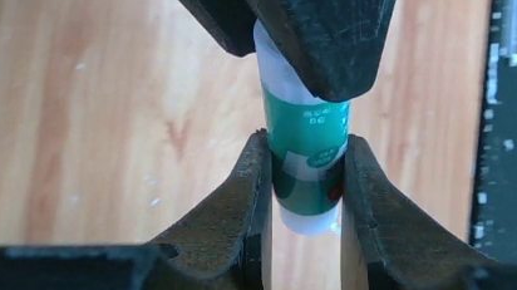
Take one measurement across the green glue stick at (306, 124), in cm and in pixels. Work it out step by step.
Actual span ~ 1.8 cm
Edge pixels: (267, 130), (348, 119)
Apparent span = sqrt((348 - 267)**2 + (130 - 119)**2) = 82 px
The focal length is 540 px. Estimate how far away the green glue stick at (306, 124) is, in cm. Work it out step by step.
Distance = focal length * actual span / apparent span = 540 * 1.8 / 82 = 11.9 cm
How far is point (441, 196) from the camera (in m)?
0.37
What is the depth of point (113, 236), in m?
0.29
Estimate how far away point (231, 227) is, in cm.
8.4
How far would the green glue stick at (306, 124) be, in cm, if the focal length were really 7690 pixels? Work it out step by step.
Distance = focal length * actual span / apparent span = 7690 * 1.8 / 82 = 168.8 cm
